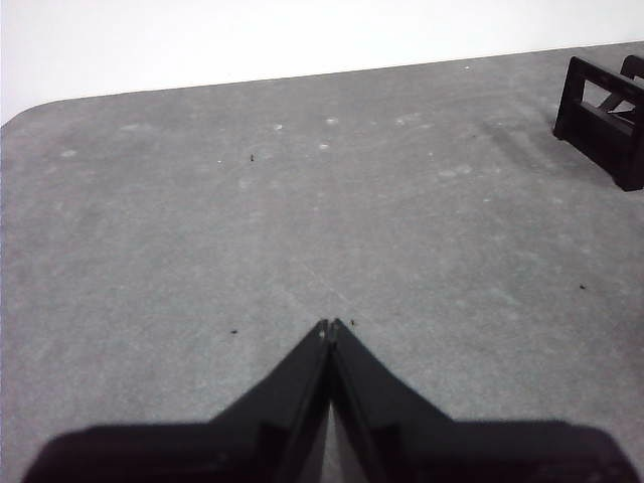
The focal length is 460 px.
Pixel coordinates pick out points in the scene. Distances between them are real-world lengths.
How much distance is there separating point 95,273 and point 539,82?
22.43 inches

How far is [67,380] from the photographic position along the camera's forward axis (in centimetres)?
25.9

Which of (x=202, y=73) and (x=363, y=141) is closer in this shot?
(x=363, y=141)

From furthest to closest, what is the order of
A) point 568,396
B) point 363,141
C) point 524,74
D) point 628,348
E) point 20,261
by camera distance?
point 524,74 → point 363,141 → point 20,261 → point 628,348 → point 568,396

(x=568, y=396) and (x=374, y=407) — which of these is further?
(x=568, y=396)

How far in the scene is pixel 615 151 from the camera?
389mm

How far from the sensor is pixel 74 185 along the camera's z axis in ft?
1.488

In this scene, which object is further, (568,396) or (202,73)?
(202,73)

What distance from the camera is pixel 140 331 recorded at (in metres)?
0.286

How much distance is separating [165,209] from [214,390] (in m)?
0.208

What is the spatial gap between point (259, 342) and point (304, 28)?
21.36 inches

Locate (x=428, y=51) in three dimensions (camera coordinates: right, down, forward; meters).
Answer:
(0.152, -0.294, 0.707)

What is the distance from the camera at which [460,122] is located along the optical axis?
0.516 m

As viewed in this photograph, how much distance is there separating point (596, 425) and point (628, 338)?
0.065 m

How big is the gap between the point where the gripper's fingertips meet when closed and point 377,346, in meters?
0.146

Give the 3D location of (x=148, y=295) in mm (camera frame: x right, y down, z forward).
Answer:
(-124, 36, 313)

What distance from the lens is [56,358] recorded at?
0.894ft

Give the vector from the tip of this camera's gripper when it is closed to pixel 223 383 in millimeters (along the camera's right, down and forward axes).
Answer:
(-59, 48, 127)

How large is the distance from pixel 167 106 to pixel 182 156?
177 mm

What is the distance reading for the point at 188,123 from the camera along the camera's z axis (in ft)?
1.877

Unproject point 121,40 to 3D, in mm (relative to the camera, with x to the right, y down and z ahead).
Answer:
(-294, -284, 648)

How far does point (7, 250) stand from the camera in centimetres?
36.9

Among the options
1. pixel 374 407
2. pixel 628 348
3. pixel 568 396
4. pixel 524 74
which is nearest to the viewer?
pixel 374 407

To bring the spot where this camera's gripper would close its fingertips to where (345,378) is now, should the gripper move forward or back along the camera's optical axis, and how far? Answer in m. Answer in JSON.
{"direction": "back", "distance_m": 0.029}

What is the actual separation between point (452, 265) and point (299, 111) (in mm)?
342

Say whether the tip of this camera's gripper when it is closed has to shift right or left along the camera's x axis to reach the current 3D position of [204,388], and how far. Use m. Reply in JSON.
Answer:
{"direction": "left", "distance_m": 0.069}

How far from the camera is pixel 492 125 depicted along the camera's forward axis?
0.502 meters
